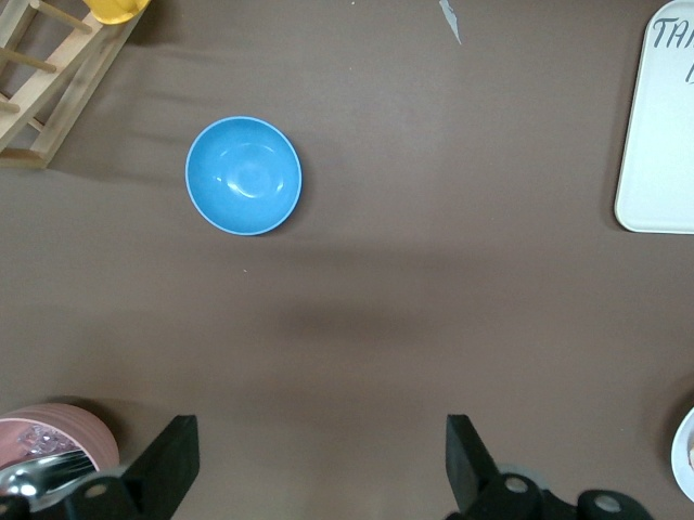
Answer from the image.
Prompt: In this photo, which way must the pink bowl @ (73, 421) travel vertically to reach the blue bowl @ (242, 165): up or down? Return JSON.
Response: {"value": "up"}

Prompt: camera fixed. does the blue bowl @ (242, 165) move left or right to get centred horizontally? Return JSON.
Response: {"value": "right"}

Prompt: which way does the pink bowl @ (73, 421) need to move to get to the blue bowl @ (242, 165)? left or right? Return JSON.
Response: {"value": "right"}

